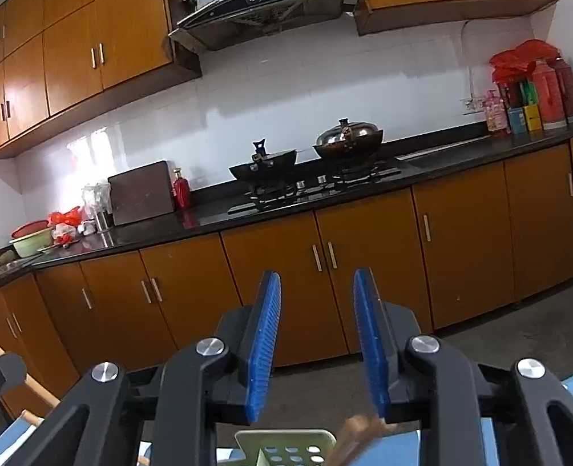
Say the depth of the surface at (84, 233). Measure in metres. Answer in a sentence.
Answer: The z-distance from the camera to the surface at (84, 233) is 1.930 metres.
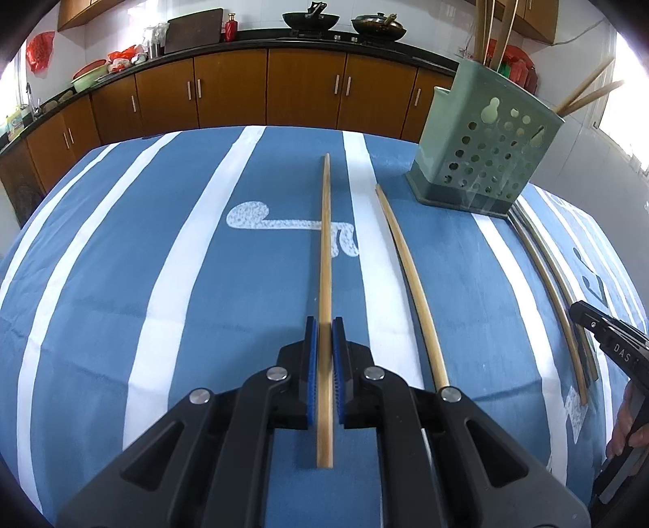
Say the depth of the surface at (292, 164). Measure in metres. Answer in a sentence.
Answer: The z-distance from the camera to the surface at (292, 164) is 0.235 metres.
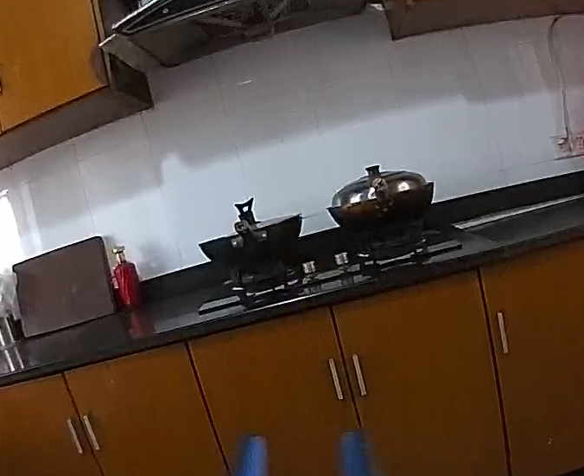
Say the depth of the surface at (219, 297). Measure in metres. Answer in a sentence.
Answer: The z-distance from the camera to the surface at (219, 297) is 1.559 metres.
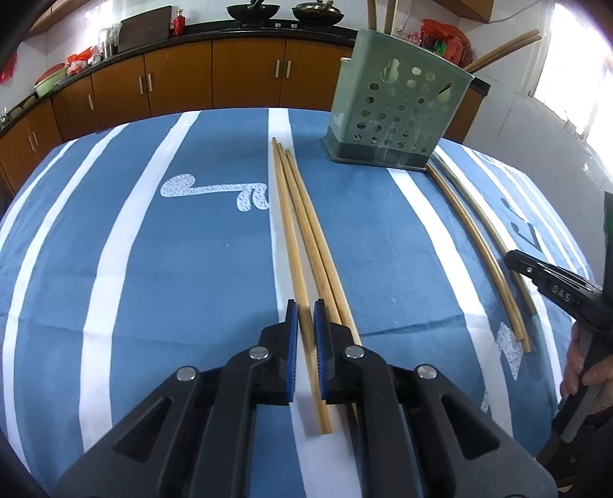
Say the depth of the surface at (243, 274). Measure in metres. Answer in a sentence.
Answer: The z-distance from the camera to the surface at (243, 274) is 0.139 metres.
